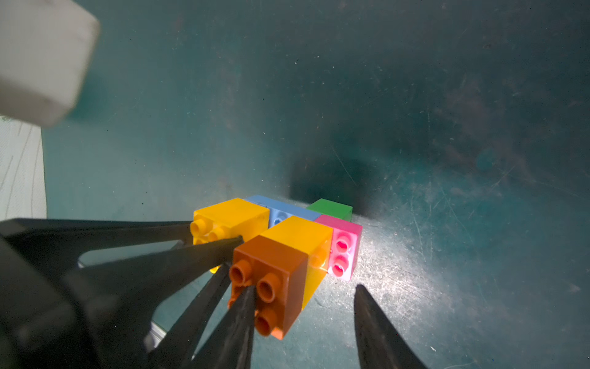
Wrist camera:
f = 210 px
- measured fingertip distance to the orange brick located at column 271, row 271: 2.4 cm
